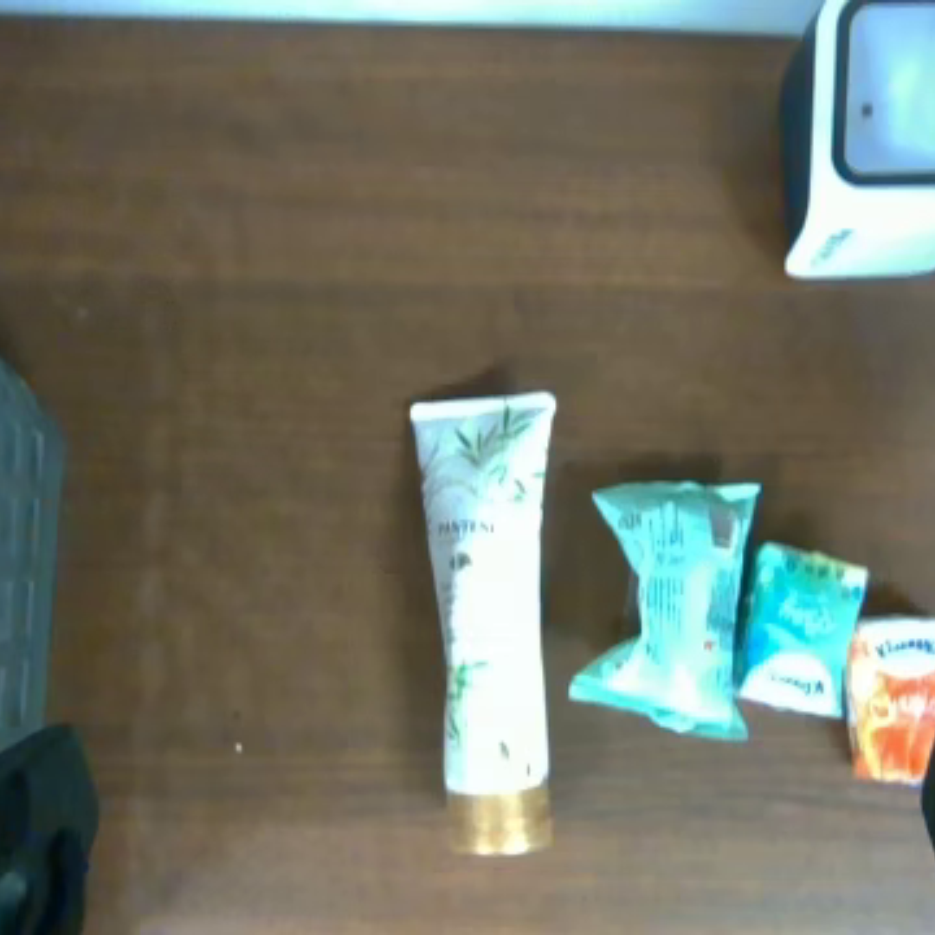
Input: Using screen coordinates where y increases downward, is the dy needed to move a cursor from the teal pouch at 660,676 to the gold cap at 499,822 positive or negative?
Output: positive
Input: As the camera sees it, on which side, right or left, is the gold cap at 499,822 free to be touched without a sideways swipe also catching the teal pouch at 660,676?
Output: left
Input: From the camera's view, which of left or right makes the statement 'the teal pouch at 660,676 lies to the ___ of the gold cap at 499,822' true?
Output: right
